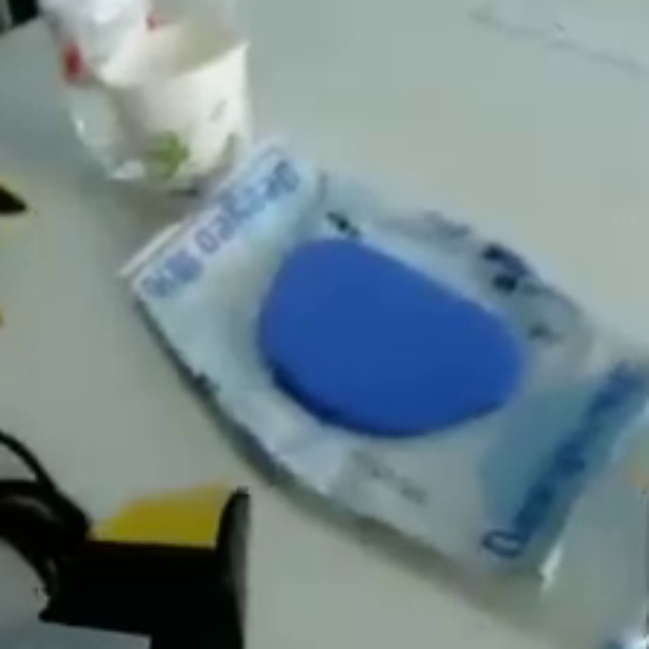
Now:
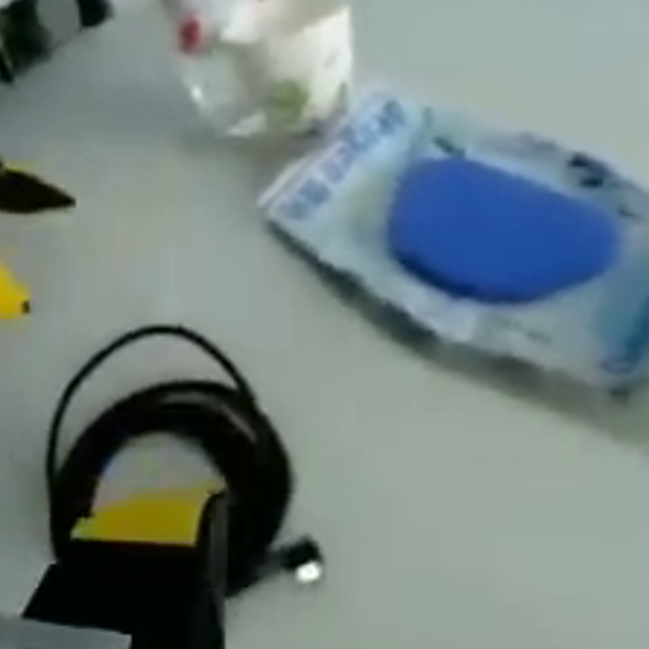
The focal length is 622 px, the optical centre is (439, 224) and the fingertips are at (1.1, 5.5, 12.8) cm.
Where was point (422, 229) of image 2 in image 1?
[297, 329]
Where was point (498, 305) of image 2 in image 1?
[374, 439]
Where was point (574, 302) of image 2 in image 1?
[463, 444]
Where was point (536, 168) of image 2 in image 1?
[442, 259]
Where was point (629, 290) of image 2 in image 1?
[531, 436]
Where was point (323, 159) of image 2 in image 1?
[198, 226]
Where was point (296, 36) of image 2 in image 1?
[178, 81]
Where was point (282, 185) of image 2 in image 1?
[150, 253]
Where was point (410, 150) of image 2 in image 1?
[299, 224]
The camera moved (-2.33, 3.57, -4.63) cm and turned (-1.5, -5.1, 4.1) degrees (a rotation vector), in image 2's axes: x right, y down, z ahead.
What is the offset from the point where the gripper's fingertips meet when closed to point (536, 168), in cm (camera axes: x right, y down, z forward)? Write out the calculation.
In image 1: (442, 259)
Lens distortion: small
Corrected for the turn = (442, 259) rotated by (1.5, 5.1, -4.1) degrees = (499, 241)
Disparity in y = 241 - 168 = 73 px
Pixels from centre = 241 - 224 = 17 px
Depth = (focal length × move down - pixels from centre × move ahead) / disparity = (622 × 3.57 - 17 × (-4.63)) / 73 = (2220.54 - (-78.71)) / 73 = 2299.25 / 73 = 31.5 cm
Right of the camera = (x - centre x) × depth / focal length = (536 - 439) × 31.5 / 622 = 4.9 cm
Down from the camera = (y - centre y) × depth / focal length = (168 - 224) × 31.5 / 622 = -2.8 cm
From the fingertips = (right, down, depth) - fingertips = (4.9, -2.8, 31.5) - (1.1, 5.5, 12.8) = (3.8, -8.3, 18.7) cm
Between the fingers? no
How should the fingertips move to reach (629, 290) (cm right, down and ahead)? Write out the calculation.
In image 1: (531, 436)
Lens distortion: small
Corrected for the turn = (531, 436) rotated by (1.5, 5.1, -4.1) degrees = (602, 413)
Disparity in y = 413 - 290 = 123 px
Pixels from centre = 413 - 224 = 189 px
Depth = (focal length × move down - pixels from centre × move ahead) / disparity = (622 × 3.57 - 189 × (-4.63)) / 123 = (2220.54 - (-875.07)) / 123 = 3095.61 / 123 = 25.2 cm
Right of the camera ≈ 8.0 cm
Down from the camera ≈ 2.8 cm
From the fingertips = (right, down, depth) - fingertips = (8.0, 2.8, 25.2) - (1.1, 5.5, 12.8) = (6.9, -2.7, 12.4) cm
Between the fingers? no
